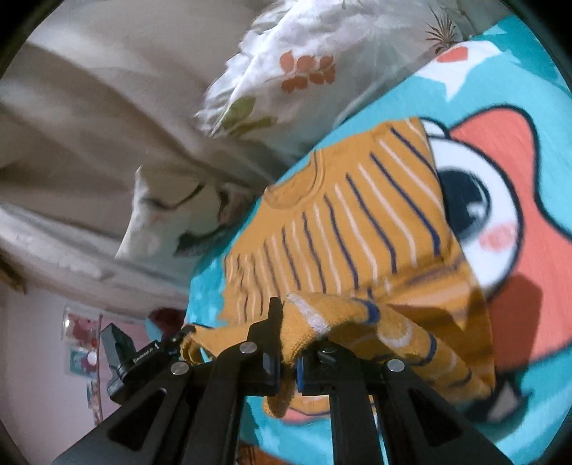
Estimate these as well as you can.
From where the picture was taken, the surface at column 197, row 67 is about 23.1 cm away.
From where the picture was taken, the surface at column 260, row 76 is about 22.7 cm away.
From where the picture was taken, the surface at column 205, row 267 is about 63.1 cm away.
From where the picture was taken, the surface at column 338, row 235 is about 23.5 cm away.
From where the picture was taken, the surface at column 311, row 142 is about 35.3 cm away.
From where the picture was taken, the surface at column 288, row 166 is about 46.5 cm away.
